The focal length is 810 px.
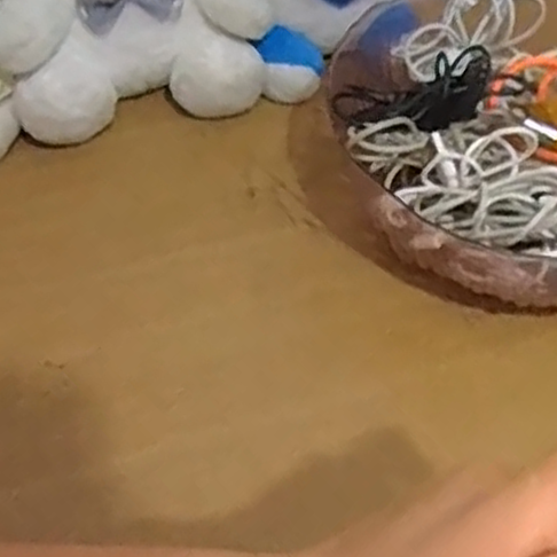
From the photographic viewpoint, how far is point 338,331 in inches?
18.57

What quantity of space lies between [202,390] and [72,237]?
0.132 m

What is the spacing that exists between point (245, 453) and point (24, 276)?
170 mm

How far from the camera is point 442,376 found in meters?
0.453

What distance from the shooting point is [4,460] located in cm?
42.3

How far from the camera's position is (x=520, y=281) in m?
0.444

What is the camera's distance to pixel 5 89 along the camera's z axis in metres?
0.515

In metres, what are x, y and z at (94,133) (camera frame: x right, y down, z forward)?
(-0.127, -0.100, 0.547)

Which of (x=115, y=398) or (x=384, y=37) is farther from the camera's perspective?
(x=384, y=37)

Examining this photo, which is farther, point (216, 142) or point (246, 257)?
point (216, 142)

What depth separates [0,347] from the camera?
46.4 cm

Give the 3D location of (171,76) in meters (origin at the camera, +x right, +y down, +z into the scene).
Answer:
(-0.075, -0.141, 0.552)

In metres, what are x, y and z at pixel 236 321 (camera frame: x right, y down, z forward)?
(-0.024, 0.024, 0.474)

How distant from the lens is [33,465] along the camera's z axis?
0.420 meters

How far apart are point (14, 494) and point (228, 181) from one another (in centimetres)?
23.0

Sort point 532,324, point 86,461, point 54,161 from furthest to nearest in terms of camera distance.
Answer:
point 54,161, point 532,324, point 86,461

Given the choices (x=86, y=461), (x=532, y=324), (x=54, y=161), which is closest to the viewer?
(x=86, y=461)

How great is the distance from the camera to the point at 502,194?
0.434 metres

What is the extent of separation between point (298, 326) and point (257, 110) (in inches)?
7.25

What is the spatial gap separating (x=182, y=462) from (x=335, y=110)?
211 millimetres

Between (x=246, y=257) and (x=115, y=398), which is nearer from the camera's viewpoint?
(x=115, y=398)

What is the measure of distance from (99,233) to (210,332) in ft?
0.329

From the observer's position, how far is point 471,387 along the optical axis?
1.476 feet
